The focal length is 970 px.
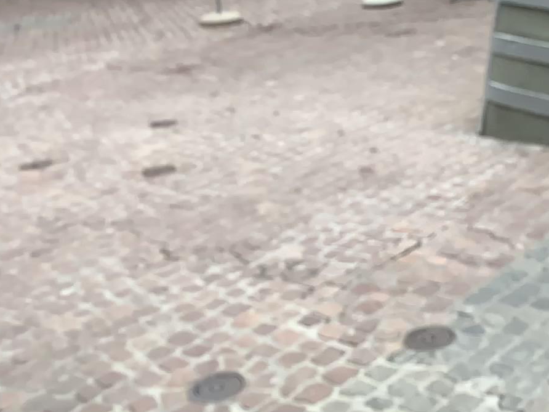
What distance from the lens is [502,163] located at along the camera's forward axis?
4.83 m

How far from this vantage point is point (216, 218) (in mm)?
4609

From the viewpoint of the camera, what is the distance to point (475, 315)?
3.29 metres

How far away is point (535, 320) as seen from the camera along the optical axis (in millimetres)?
3194

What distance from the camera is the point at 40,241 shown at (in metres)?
4.64

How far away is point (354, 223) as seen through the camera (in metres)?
4.31

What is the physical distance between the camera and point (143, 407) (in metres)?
3.05

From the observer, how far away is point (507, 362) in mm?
2967

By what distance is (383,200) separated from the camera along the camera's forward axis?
4543 mm
